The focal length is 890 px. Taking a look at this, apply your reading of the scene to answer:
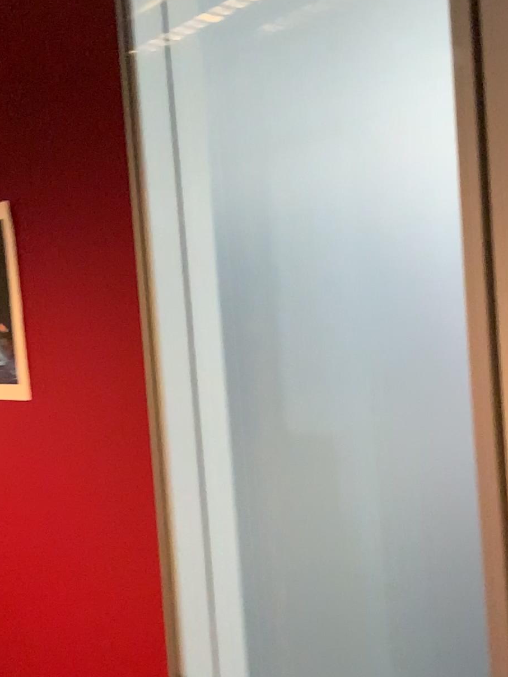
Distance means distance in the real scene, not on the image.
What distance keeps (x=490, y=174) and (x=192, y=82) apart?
0.50 meters

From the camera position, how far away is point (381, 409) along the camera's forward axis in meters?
0.85

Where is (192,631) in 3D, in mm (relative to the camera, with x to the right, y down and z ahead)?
(-71, 341, 1031)

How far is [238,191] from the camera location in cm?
104

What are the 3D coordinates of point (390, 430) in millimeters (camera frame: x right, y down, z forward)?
(129, 88, 846)

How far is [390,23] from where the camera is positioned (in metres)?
0.76

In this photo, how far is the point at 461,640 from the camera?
2.30 ft

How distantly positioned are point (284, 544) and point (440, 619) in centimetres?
30

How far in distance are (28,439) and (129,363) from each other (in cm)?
29

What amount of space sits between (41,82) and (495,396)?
2.52 ft

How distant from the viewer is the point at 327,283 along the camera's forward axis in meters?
0.93

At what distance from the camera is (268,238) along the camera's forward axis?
1.03 meters

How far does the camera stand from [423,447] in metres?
0.77

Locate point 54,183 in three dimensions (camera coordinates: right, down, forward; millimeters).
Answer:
(-253, -197, 1140)

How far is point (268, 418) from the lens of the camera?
1044 mm

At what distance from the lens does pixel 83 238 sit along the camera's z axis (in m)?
1.11

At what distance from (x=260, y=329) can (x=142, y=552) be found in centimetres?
30
